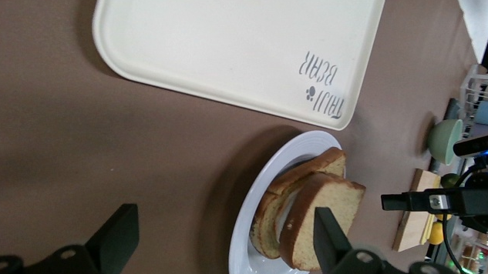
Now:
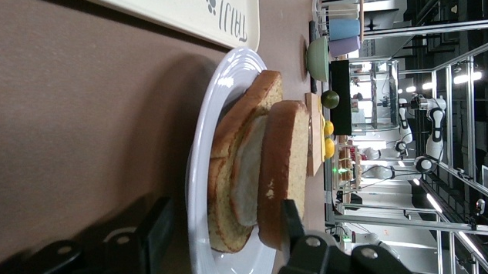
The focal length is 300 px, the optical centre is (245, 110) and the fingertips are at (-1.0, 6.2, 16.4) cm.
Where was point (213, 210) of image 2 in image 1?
[259, 222]
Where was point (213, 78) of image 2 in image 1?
[285, 145]
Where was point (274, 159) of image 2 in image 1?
[300, 209]
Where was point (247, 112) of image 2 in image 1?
[306, 173]
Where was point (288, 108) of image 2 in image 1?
[320, 179]
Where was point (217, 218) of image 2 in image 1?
[261, 228]
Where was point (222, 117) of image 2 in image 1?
[289, 169]
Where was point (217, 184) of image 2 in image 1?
[266, 208]
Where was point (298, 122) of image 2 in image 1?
[329, 191]
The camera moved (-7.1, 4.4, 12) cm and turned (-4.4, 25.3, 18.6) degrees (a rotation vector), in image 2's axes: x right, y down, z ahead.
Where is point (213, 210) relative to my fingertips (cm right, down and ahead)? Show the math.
Match in image 1: (259, 222)
Lens distortion: small
Corrected for the turn = (259, 222) rotated by (4.4, -25.3, -18.6) degrees = (158, 213)
Disparity in x = 158 − 213 = -55 px
Pixels from centre = 158 − 245 = -87 px
Depth = (focal length × move right − pixels from centre × move ahead) / disparity = (300 × (-7.1) − (-87) × 12) / (-55) = (-2130 − (-1044)) / (-55) = -1086 / (-55) = 19.7 cm
Right of the camera = (x − centre x) × depth / focal length = (213 − 245) × 19.7 / 300 = -2.1 cm
Down from the camera = (y − centre y) × depth / focal length = (210 − 110) × 19.7 / 300 = 6.6 cm
Offset = (right, down, depth) − fingertips = (-2.1, 6.6, 19.7) − (-1.0, 6.2, 16.4) = (-1.1, 0.4, 3.3) cm
Would closing now pinch that exact spot? no
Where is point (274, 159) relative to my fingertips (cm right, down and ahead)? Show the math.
Match in image 1: (300, 209)
Lens distortion: small
Corrected for the turn = (300, 209) rotated by (4.4, -25.3, -18.6) degrees = (193, 183)
Disparity in x = 193 − 274 = -81 px
Pixels from centre = 193 − 245 = -52 px
Depth = (focal length × move right − pixels from centre × move ahead) / disparity = (300 × (-7.1) − (-52) × 12) / (-81) = (-2130 − (-624)) / (-81) = -1506 / (-81) = 18.6 cm
Right of the camera = (x − centre x) × depth / focal length = (274 − 245) × 18.6 / 300 = 1.8 cm
Down from the camera = (y − centre y) × depth / focal length = (159 − 110) × 18.6 / 300 = 3.0 cm
Offset = (right, down, depth) − fingertips = (1.8, 3.0, 18.6) − (-1.0, 6.2, 16.4) = (2.8, -3.2, 2.2) cm
Would closing now pinch that exact spot? no
